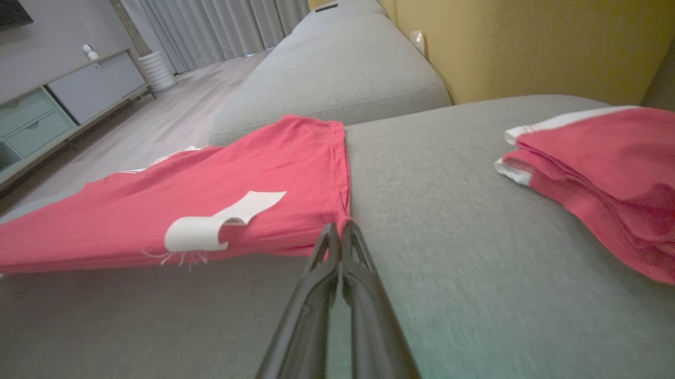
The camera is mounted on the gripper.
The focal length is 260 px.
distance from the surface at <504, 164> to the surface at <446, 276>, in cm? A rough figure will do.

My estimate is 12 cm.

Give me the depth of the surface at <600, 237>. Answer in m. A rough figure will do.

Its depth is about 0.14 m.

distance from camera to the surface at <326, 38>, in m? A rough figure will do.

Around 0.90 m.

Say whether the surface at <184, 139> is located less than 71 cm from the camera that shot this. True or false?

False.

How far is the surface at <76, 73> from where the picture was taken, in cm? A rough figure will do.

Around 185 cm.

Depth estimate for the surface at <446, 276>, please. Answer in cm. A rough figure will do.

Roughly 16 cm.

